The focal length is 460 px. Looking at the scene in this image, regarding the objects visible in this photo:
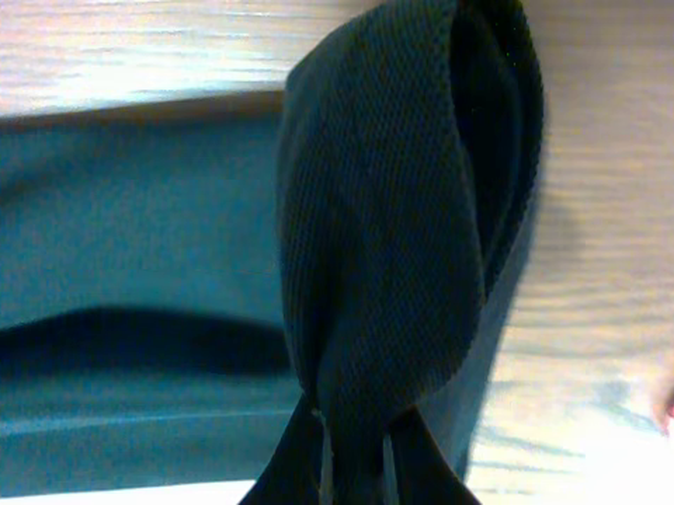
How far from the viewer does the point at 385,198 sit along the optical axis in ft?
0.261

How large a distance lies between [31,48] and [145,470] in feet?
0.612

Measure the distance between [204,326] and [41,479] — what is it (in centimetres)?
12.3

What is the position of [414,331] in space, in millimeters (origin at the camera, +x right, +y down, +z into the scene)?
(14, 15, 83)

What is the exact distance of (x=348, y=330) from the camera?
0.282 ft

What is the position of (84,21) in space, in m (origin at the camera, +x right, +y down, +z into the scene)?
(-0.079, -0.073, 0.146)

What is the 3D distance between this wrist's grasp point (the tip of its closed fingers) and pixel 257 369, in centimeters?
11.1

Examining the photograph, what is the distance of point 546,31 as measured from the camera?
0.482 ft

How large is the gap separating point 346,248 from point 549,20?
119 millimetres

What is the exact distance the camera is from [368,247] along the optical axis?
0.272 feet

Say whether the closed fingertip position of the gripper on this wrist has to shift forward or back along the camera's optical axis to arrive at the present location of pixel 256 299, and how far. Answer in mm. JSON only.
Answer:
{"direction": "forward", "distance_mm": 91}

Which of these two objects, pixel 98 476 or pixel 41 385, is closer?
pixel 41 385

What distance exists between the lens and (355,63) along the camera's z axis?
75 mm

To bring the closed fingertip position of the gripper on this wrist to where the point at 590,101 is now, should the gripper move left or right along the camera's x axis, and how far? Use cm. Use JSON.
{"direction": "right", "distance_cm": 8.6}

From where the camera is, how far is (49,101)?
6.14 inches

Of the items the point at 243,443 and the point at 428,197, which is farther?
the point at 243,443

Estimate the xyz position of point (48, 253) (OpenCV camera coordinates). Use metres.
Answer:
(-0.108, 0.000, 0.175)

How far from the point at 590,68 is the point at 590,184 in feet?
0.140

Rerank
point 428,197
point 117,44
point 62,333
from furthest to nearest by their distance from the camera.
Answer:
1. point 62,333
2. point 117,44
3. point 428,197

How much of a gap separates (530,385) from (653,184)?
10.3 cm

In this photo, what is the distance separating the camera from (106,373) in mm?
196

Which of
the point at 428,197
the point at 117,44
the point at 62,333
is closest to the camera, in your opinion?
the point at 428,197

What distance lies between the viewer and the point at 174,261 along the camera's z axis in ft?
0.585

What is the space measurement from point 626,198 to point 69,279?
219mm

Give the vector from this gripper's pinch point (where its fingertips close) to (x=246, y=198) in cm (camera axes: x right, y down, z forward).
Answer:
(-3.6, -5.4, 7.1)

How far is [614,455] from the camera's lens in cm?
23.3

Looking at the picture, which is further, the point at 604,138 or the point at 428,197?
the point at 604,138
